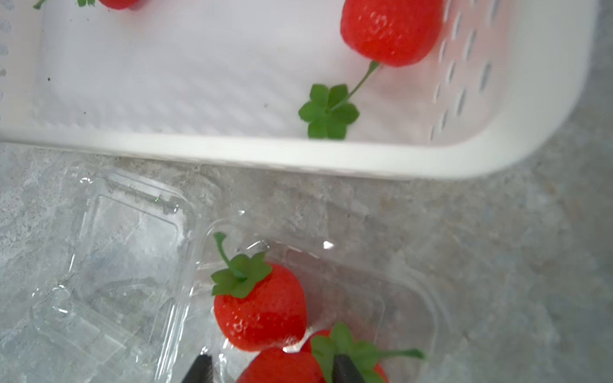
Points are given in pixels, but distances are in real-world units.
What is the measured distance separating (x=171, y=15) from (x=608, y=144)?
0.733ft

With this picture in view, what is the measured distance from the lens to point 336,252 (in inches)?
5.66

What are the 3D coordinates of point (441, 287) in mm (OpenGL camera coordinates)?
(58, -40, -132)

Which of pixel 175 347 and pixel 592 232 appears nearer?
pixel 592 232

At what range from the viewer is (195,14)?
17.4 centimetres

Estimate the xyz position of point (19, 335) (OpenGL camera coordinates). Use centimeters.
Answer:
(-21.0, -9.8, -18.9)

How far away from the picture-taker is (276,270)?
0.128 meters

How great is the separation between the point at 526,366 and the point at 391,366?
0.052 meters

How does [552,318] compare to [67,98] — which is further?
[67,98]

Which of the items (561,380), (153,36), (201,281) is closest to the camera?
(561,380)

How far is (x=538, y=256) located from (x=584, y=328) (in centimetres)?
2.8

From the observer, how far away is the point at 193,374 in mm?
68

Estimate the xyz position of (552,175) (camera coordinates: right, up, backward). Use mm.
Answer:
(98, 6, -127)

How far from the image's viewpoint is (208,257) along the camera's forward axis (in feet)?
0.522

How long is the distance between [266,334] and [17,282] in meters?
0.210

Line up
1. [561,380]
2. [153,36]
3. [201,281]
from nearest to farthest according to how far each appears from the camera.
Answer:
1. [561,380]
2. [201,281]
3. [153,36]

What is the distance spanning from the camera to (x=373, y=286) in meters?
0.139

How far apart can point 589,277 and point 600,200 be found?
0.028 m

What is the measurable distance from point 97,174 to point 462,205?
213mm

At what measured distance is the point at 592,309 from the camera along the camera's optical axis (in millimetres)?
121

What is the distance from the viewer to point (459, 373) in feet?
0.419

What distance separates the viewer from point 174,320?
16.1cm

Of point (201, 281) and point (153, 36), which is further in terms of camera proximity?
point (153, 36)
